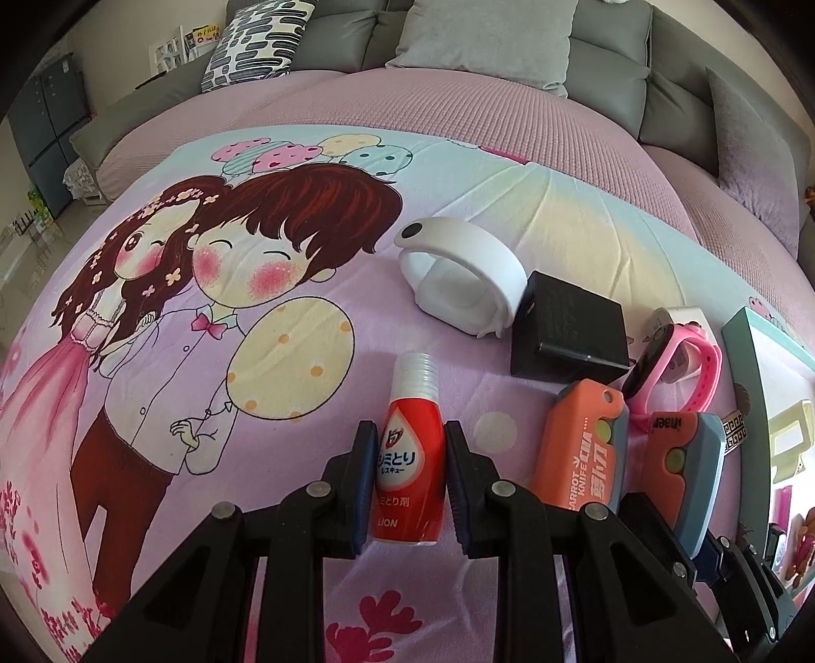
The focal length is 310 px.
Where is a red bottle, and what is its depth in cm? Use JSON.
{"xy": [408, 498], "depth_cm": 9.3}
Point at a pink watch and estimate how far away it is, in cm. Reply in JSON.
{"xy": [652, 364], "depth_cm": 11.1}
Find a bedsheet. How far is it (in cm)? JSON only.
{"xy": [210, 346], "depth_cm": 14.1}
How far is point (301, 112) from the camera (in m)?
0.339
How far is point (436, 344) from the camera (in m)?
0.142
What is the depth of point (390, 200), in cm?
18.9
